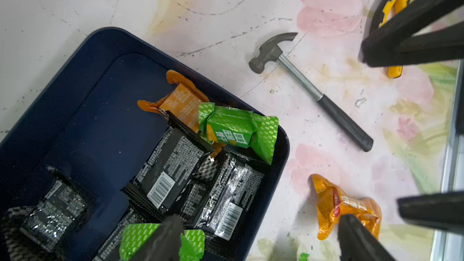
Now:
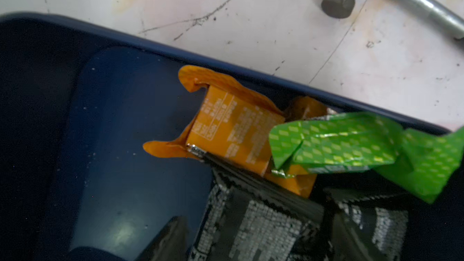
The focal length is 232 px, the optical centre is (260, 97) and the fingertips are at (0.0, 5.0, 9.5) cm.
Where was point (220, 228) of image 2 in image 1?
[163, 150]
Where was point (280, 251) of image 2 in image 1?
[190, 165]
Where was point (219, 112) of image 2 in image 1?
[180, 96]
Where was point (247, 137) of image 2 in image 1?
[191, 113]
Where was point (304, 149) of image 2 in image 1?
[213, 116]
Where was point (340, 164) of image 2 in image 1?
[229, 128]
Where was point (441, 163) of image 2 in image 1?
[267, 133]
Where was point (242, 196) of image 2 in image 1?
[179, 133]
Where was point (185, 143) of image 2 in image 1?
[159, 107]
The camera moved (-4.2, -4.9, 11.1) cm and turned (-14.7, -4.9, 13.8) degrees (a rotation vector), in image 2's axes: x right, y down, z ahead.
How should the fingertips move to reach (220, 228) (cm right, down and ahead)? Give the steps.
Same point in image 1: (163, 150)
Lens distortion: small
Corrected for the turn = (163, 150) rotated by (14.7, 4.9, -13.8) degrees = (196, 107)
Parallax in y = 107 - 228 = -121 px
Pixels from centre = 107 - 97 = 10 px
Depth = (focal length * move down - pixels from centre * move ahead) / parallax = (232 * (-4.9) - 10 * 11.1) / (-121) = (-1136.8 - 111) / (-121) = -1247.8 / (-121) = 10.3 cm
Right of the camera ~ -1.7 cm
Down from the camera ~ 5.4 cm
Offset = (right, down, depth) - fingertips = (-1.7, 5.4, 10.3) - (0.0, 5.0, 9.5) = (-1.7, 0.4, 0.8) cm
If I closed now, would that point be between the fingertips? maybe
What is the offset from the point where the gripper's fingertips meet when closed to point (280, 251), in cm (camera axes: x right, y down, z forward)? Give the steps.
Same point in image 1: (190, 165)
Lens distortion: small
Corrected for the turn = (190, 165) rotated by (14.7, 4.9, -13.8) degrees = (224, 115)
Parallax in y = 115 - 251 = -136 px
Pixels from centre = 115 - 97 = 18 px
Depth = (focal length * move down - pixels from centre * move ahead) / parallax = (232 * (-4.9) - 18 * 11.1) / (-136) = (-1136.8 - 199.8) / (-136) = -1336.6 / (-136) = 9.8 cm
Right of the camera ~ 0.9 cm
Down from the camera ~ 6.1 cm
Offset = (right, down, depth) - fingertips = (0.9, 6.1, 9.8) - (0.0, 5.0, 9.5) = (0.9, 1.1, 0.3) cm
If I closed now, would that point be between the fingertips? maybe
